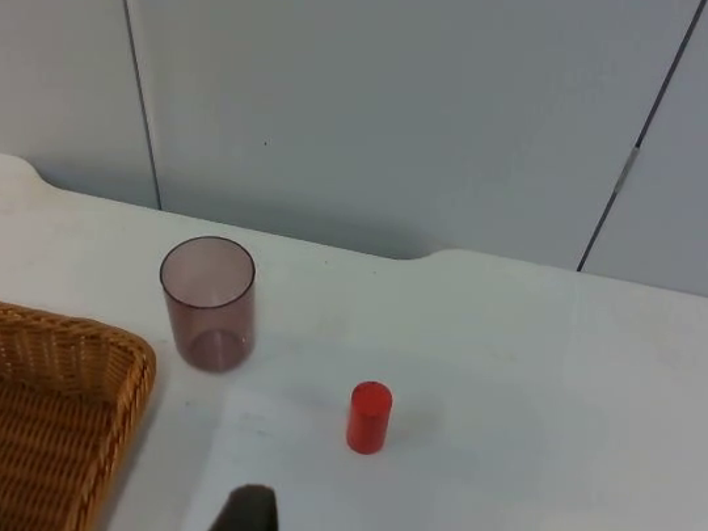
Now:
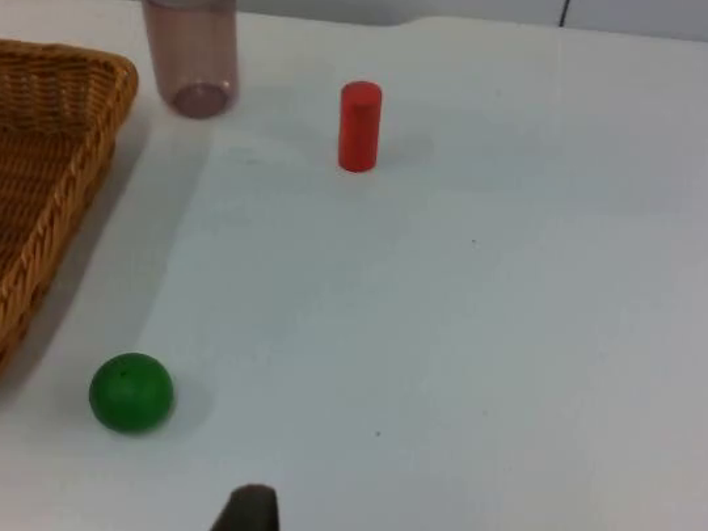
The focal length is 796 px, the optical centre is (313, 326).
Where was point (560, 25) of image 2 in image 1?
[578, 270]
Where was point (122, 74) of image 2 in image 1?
[142, 356]
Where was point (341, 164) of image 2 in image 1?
[349, 444]
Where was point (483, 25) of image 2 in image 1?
[500, 262]
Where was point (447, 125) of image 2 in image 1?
[457, 394]
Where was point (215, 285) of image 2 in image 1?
out of view
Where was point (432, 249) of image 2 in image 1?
out of view
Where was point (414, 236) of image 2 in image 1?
out of view
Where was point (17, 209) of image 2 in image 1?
[31, 492]
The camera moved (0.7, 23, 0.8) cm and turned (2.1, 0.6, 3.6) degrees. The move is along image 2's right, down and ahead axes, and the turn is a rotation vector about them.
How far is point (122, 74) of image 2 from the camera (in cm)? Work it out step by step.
Same point in image 1: (142, 356)
Lens distortion: small
With the camera's turn undone = (142, 356) rotated by (-2.1, -0.6, -3.6) degrees = (136, 396)
Disparity in y = 396 − 74 = 322 px
Pixels from centre = 396 − 326 = 70 px
Depth = (focal length × move down − pixels from centre × move ahead) / disparity = (796 × 23 − 70 × 0.8) / 322 = (18308 − 56) / 322 = 18252 / 322 = 56.7 cm
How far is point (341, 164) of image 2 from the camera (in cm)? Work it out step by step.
Same point in image 1: (349, 444)
Lens distortion: small
With the camera's turn undone = (349, 444) rotated by (-2.1, -0.6, -3.6) degrees = (349, 472)
Disparity in y = 472 − 164 = 308 px
Pixels from centre = 472 − 326 = 146 px
Depth = (focal length × move down − pixels from centre × move ahead) / disparity = (796 × 23 − 146 × 0.8) / 308 = (18308 − 116.8) / 308 = 18191.2 / 308 = 59.1 cm
